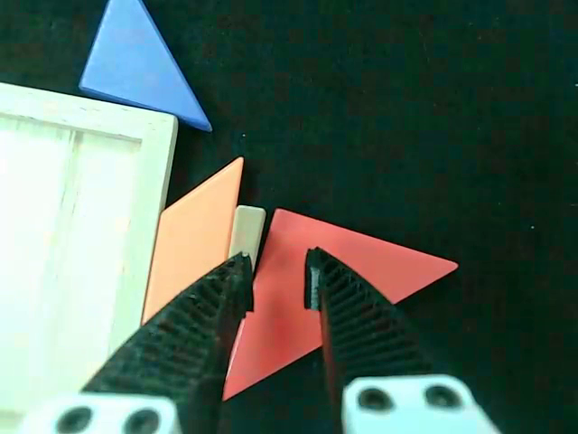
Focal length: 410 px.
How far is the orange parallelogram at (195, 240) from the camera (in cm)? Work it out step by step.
Physical span: about 2.6 cm
Endpoints: (156, 234), (230, 247)
Span in the image = sqrt((230 - 156)^2 + (247 - 234)^2) = 75 px
Distance = focal length * physical span / span in the image = 410 * 2.6 / 75 = 14.2 cm
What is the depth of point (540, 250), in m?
0.15
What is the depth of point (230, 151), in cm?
15.0
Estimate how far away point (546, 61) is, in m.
0.16
